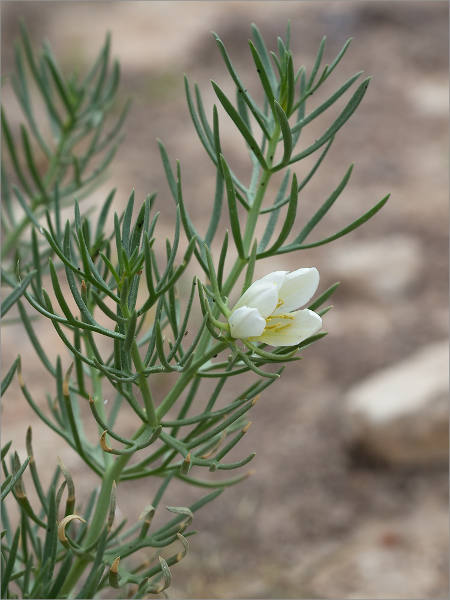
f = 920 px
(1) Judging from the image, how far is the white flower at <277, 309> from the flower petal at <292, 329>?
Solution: 0.5 cm
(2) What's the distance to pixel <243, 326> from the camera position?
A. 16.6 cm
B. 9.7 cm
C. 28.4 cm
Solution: A
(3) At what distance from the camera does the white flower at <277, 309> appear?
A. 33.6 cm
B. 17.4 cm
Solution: B
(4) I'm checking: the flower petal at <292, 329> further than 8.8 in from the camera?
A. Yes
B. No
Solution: B
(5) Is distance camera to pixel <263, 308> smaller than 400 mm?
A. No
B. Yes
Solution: B
